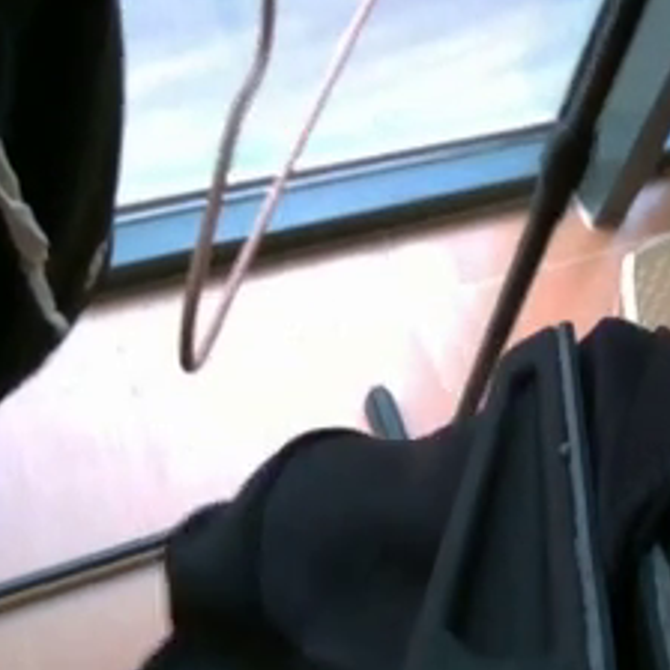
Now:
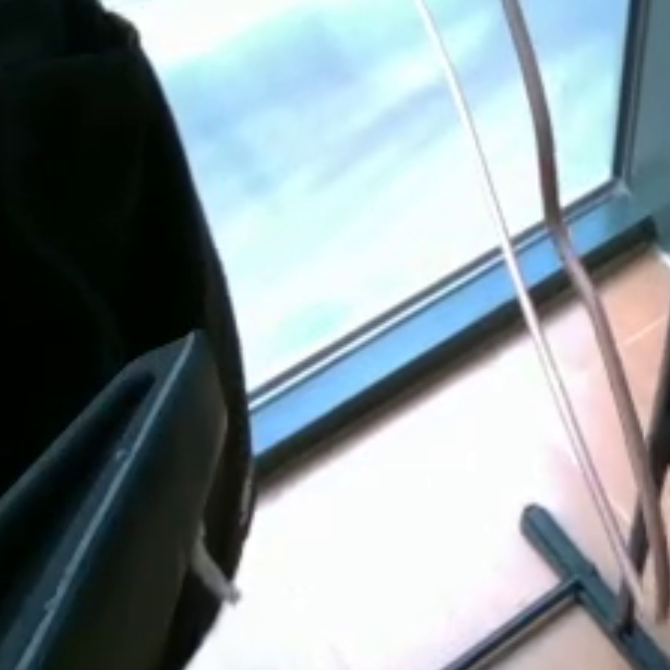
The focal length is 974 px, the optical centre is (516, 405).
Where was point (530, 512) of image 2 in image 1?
[376, 393]
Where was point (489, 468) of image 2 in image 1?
[353, 343]
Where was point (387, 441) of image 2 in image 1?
[268, 287]
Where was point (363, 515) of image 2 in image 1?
[223, 347]
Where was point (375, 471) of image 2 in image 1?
[248, 310]
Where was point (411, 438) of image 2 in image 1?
[291, 292]
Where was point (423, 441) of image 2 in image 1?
[301, 298]
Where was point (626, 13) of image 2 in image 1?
out of view
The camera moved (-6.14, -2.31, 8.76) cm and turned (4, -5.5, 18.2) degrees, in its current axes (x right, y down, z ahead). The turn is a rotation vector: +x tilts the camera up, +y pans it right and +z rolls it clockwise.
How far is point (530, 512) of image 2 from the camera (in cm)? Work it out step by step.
Match in image 1: (376, 393)
Lens distortion: small
With the camera's turn undone = (376, 393) rotated by (-4, 5.5, -18.2) degrees = (483, 489)
Parallax in x = 483 - 530 = -47 px
Pixels from centre = 483 - 516 = -33 px
Depth = (focal length · move right - pixels from centre · move ahead) / parallax = (974 · (-6.14) - (-33) · 8.76) / (-47) = (-5980.36 - (-289.08)) / (-47) = -5691.28 / (-47) = 121.1 cm
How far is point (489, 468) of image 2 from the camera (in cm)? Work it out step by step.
Match in image 1: (353, 343)
Lens distortion: small
With the camera's turn undone = (353, 343) rotated by (-4, 5.5, -18.2) degrees = (446, 449)
Parallax in x = 446 - 489 = -43 px
Pixels from centre = 446 - 516 = -70 px
Depth = (focal length · move right - pixels from centre · move ahead) / parallax = (974 · (-6.14) - (-70) · 8.76) / (-43) = (-5980.36 - (-613.2)) / (-43) = -5367.16 / (-43) = 124.8 cm
